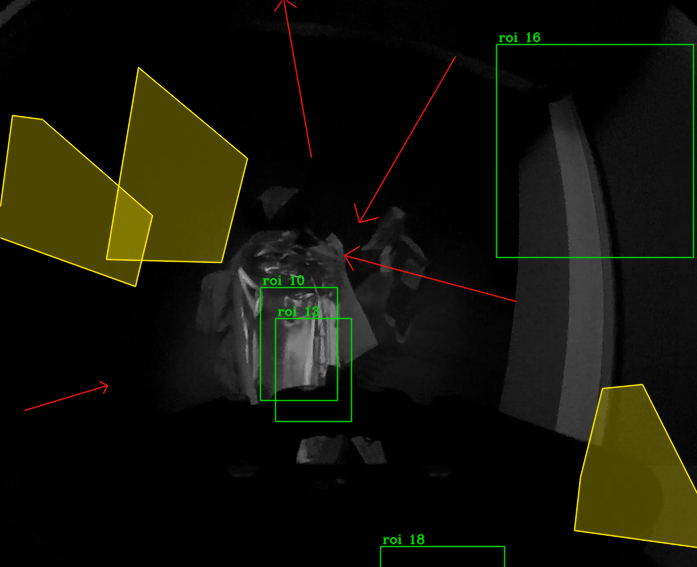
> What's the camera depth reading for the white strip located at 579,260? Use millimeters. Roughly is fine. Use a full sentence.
From the viewpoint of this photo, the white strip located at 579,260 is 235 mm away.
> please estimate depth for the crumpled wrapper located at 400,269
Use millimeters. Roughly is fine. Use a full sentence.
The image puts the crumpled wrapper located at 400,269 at a depth of 313 mm.
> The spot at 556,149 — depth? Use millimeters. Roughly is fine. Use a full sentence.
The z-distance from the camera to the spot at 556,149 is 280 mm.
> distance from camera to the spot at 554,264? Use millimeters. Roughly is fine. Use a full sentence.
The spot at 554,264 sits 260 mm from the camera.
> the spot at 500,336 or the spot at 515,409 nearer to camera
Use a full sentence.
Weighing the spot at 500,336 against the spot at 515,409 for camera distance, the nearer is the spot at 515,409.
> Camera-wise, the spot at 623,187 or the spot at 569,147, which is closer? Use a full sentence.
Between the spot at 623,187 and the spot at 569,147, the one that comes first in depth is the spot at 623,187.
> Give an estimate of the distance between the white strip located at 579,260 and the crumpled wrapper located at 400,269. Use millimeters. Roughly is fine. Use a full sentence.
Measured point to point, the white strip located at 579,260 and the crumpled wrapper located at 400,269 are 169 mm apart.
